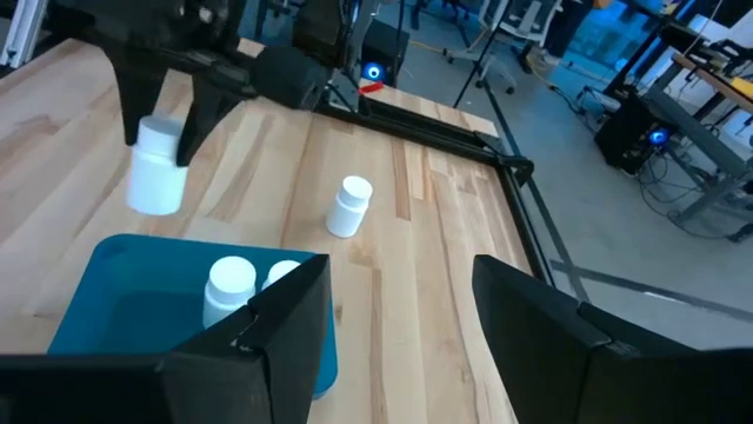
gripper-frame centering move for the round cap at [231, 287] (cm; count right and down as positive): [-12.3, 10.7]
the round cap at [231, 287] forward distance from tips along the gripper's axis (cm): 16.3
